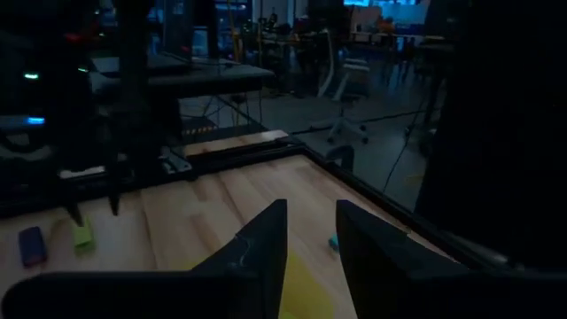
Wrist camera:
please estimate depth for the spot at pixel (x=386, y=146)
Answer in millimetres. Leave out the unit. 3033
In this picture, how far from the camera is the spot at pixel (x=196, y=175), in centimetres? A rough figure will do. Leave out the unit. 62
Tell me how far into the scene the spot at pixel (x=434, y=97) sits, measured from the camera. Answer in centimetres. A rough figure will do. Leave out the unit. 327
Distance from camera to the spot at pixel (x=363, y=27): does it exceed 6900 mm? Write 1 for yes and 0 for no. 0
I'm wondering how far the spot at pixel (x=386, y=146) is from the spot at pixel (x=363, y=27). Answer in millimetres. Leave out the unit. 2596
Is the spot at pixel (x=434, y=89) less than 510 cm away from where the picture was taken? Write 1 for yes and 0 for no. 1
